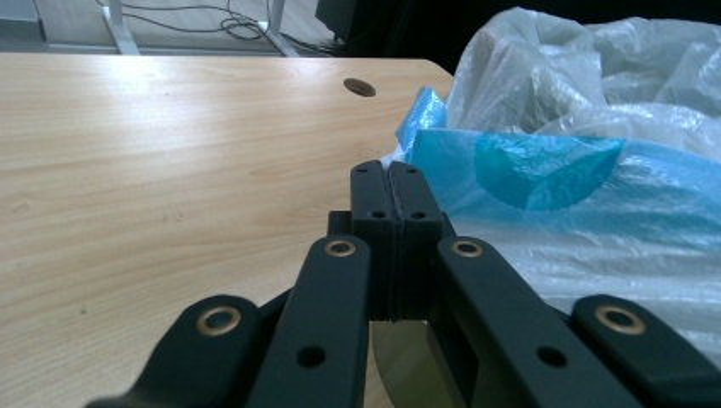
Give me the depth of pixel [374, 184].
about 4.2 in
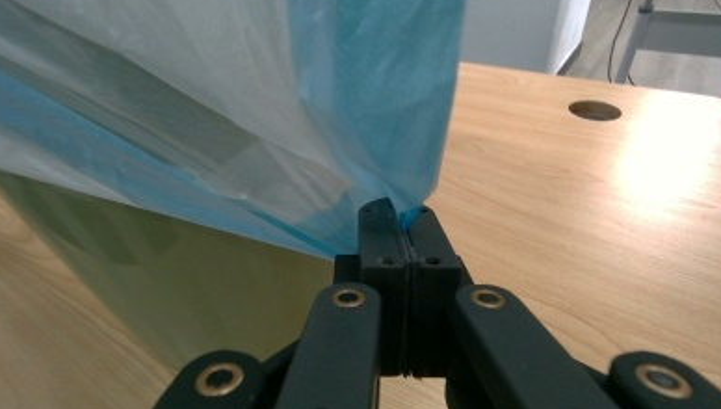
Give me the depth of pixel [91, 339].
about 9.1 in
